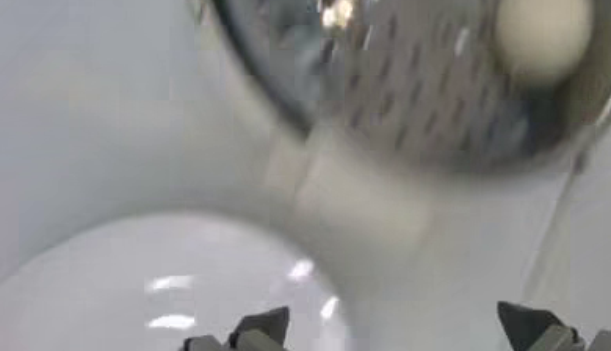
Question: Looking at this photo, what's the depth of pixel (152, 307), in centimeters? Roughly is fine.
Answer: 43

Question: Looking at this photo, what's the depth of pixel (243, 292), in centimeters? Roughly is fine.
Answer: 45

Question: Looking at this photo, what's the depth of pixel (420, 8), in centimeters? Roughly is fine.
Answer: 34

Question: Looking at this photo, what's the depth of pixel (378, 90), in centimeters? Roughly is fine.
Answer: 34

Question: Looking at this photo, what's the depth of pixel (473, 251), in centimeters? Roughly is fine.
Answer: 53

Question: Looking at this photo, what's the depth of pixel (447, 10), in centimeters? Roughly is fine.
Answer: 35

